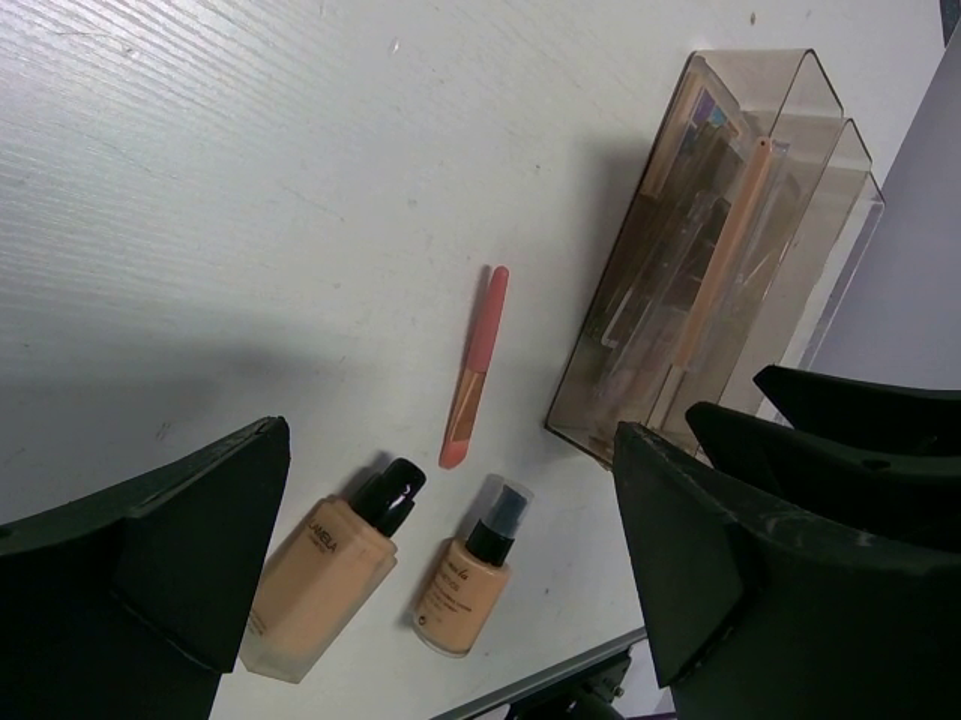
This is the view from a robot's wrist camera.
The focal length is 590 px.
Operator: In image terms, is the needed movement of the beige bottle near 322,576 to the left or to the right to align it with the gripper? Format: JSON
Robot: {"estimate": "right"}
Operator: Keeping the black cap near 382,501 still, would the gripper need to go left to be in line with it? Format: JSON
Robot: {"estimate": true}
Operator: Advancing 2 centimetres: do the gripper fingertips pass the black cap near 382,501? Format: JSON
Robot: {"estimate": false}
